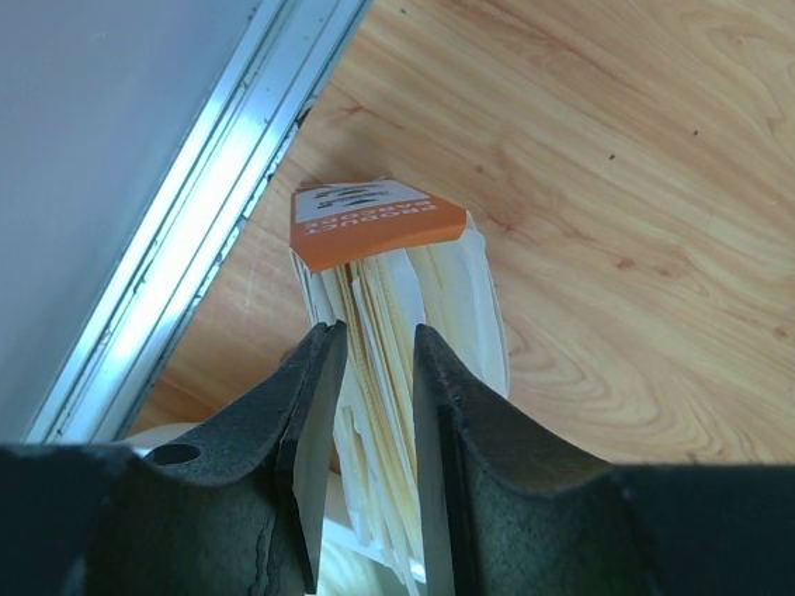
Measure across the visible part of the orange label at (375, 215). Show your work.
Actual size ≈ 4.8 cm
Opposite edges: (289, 235), (445, 199)
Apparent size = √((445 − 289)² + (235 − 199)²) = 160 px
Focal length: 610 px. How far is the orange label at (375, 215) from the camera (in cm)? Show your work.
Depth = focal length × actual size / apparent size = 610 × 4.8 / 160 = 18.3 cm
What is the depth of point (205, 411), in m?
0.322
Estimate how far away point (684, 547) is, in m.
0.030
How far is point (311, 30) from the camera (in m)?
0.303
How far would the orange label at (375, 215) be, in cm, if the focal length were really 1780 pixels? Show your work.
Depth = focal length × actual size / apparent size = 1780 × 4.8 / 160 = 53.4 cm
